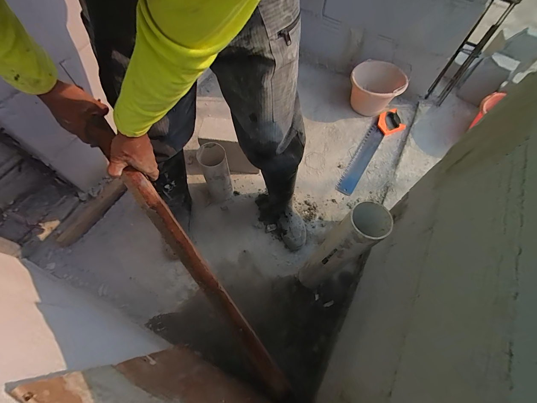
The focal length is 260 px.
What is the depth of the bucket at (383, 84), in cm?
125.3
